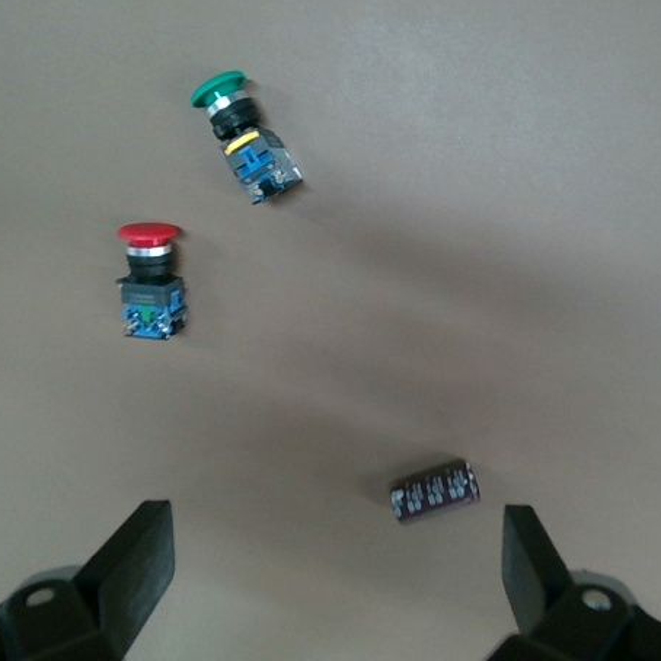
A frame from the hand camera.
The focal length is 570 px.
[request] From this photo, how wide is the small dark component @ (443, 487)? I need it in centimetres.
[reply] 3 cm
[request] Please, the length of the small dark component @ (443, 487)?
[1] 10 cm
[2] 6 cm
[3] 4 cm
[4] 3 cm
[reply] [2]
